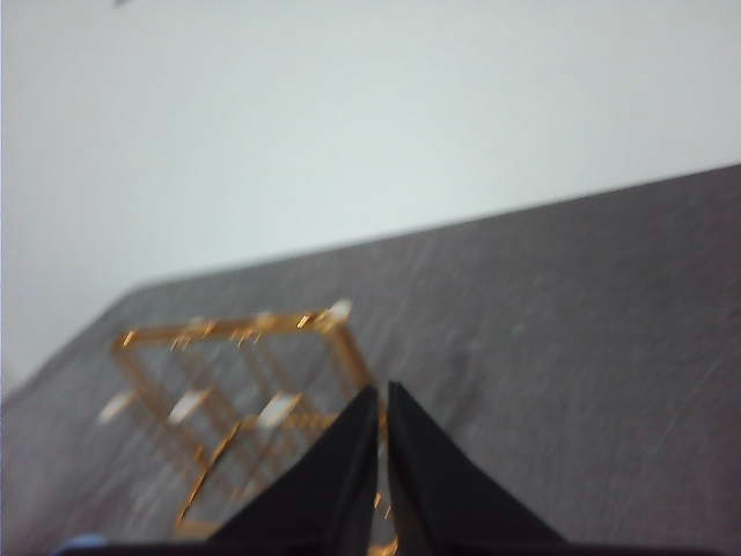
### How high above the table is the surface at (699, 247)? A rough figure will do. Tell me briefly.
It's 0 centimeters up.

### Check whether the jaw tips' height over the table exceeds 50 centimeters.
No

